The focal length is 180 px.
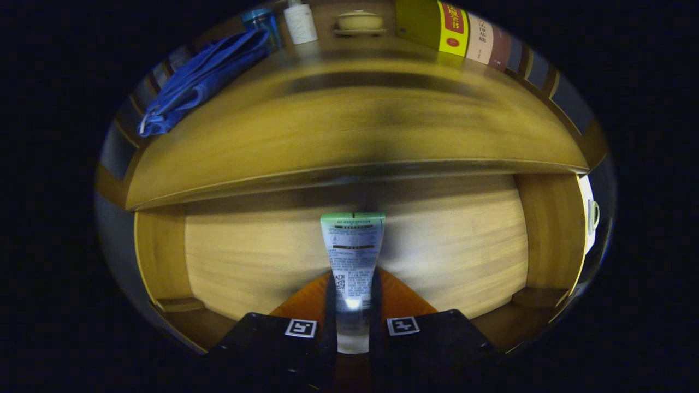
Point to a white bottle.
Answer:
(300, 22)

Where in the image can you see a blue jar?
[263,24]

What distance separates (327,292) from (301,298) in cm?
1.9

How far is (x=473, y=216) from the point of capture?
5.65 inches

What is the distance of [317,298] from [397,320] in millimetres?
56

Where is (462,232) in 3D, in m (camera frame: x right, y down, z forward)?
(0.101, 0.031, 0.143)

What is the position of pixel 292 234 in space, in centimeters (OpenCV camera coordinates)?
(-5.3, 3.1, 14.7)

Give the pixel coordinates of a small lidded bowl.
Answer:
(359, 22)

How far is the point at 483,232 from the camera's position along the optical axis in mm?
142

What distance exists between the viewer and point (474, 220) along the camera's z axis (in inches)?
5.65

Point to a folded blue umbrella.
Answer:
(202, 77)

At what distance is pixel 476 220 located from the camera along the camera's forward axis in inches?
5.64

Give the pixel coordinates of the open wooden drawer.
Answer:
(246, 256)

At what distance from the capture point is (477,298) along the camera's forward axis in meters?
0.137

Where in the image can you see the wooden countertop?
(349, 126)

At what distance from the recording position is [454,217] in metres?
0.144

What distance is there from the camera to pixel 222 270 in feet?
0.479

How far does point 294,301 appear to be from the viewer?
92mm
